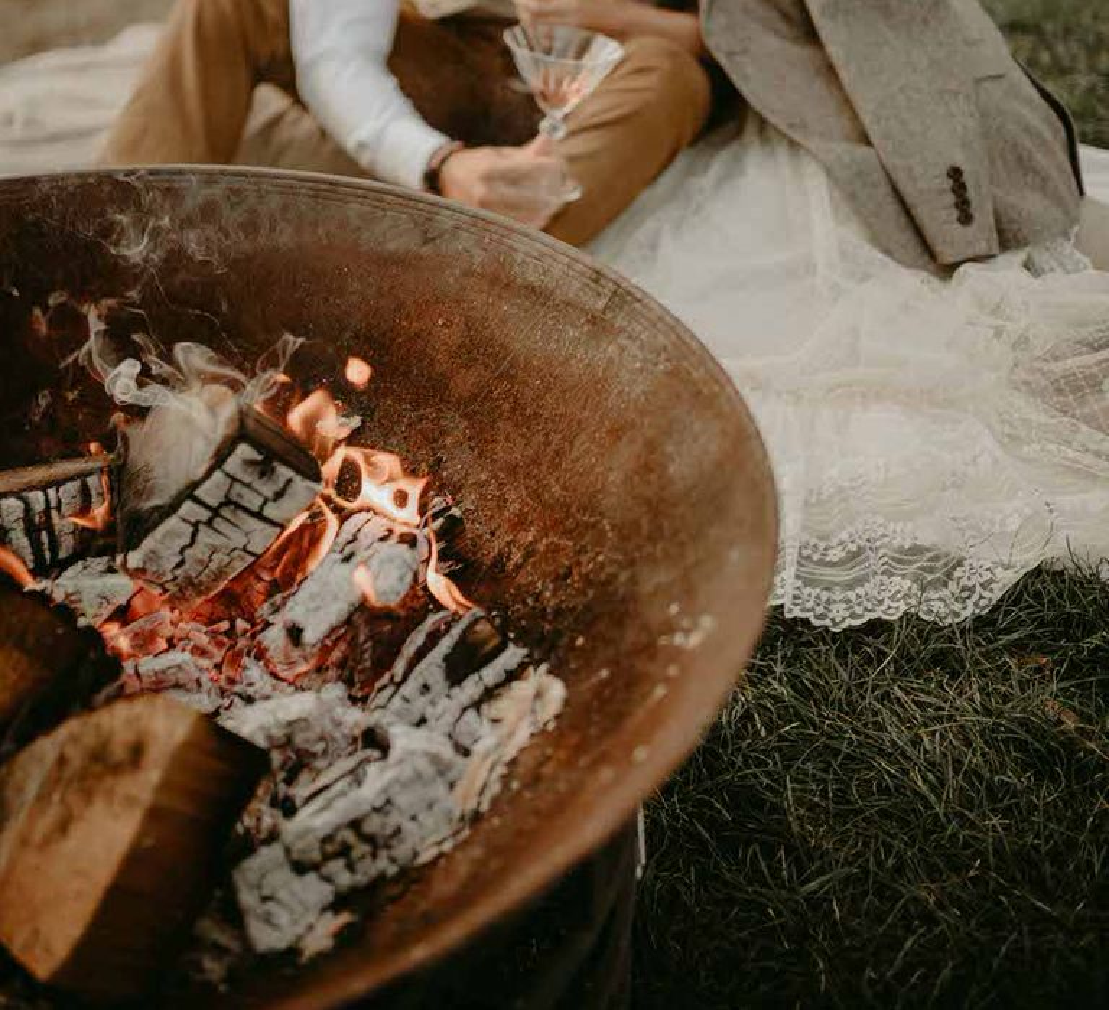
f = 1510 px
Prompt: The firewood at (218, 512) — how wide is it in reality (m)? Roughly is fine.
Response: 0.11 m

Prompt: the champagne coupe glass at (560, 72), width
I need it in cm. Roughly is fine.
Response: 8 cm

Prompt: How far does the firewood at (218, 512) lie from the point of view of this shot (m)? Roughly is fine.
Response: 0.98 m

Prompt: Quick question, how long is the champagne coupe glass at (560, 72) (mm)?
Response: 140 mm

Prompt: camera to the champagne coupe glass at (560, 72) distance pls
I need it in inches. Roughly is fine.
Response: 47 in

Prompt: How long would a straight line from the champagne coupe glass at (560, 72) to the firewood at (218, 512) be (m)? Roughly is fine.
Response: 0.47 m

